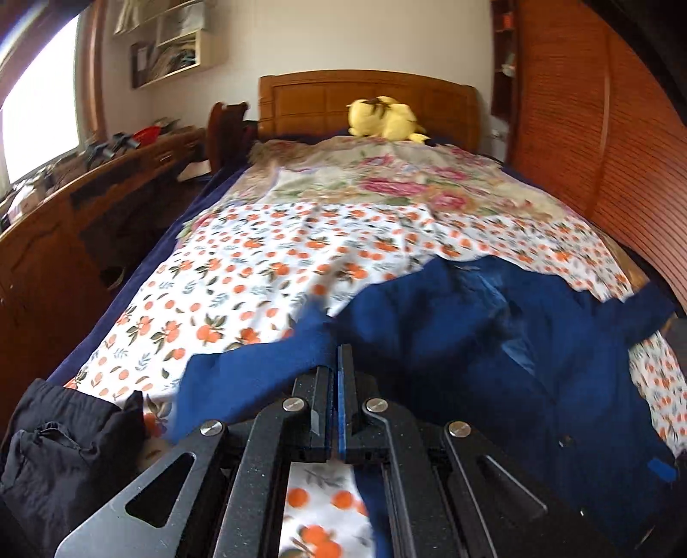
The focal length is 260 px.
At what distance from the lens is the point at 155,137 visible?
1.05 metres

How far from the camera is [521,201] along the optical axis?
0.73 metres

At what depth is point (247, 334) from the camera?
0.32m

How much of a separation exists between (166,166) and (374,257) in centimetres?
127.9

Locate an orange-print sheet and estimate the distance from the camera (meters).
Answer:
[241,275], 0.422 meters

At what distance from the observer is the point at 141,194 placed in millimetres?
931

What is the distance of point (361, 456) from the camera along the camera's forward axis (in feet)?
0.21

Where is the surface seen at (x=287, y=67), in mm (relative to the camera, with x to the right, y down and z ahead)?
(-318, -1372, 1204)

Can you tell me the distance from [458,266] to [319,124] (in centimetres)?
133.4

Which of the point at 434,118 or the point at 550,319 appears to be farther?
the point at 434,118

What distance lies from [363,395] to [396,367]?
0.651ft

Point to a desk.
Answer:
(86,206)

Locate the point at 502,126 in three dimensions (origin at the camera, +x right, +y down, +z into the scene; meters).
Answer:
(1.188, -1.171, 1.380)

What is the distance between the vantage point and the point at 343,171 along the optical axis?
3.044 feet

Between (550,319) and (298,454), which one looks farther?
(550,319)

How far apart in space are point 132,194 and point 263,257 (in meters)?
0.96

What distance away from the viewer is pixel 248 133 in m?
1.19

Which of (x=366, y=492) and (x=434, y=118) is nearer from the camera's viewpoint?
(x=366, y=492)

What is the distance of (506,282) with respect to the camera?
0.39m
